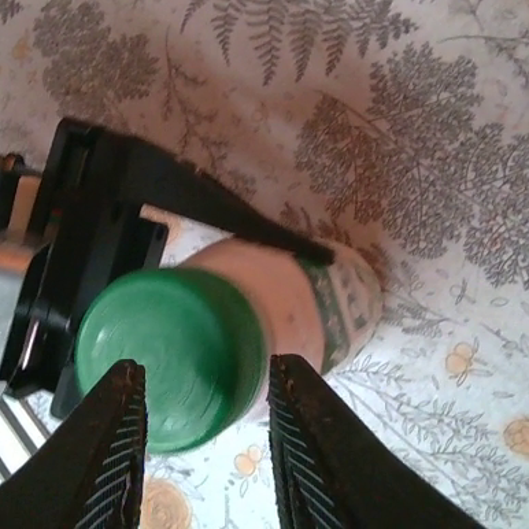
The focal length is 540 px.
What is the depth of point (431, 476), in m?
0.268
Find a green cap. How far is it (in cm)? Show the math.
Location: (184, 322)
Edges: (105, 290), (242, 413)
Size in the image = √((242 − 105)² + (413 − 290)²) = 184 px
Physical size ≈ 3.9 cm
Depth = focal length × physical size / size in the image = 540 × 3.9 / 184 = 11.4 cm
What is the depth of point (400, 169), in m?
0.289
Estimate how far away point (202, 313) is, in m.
0.111
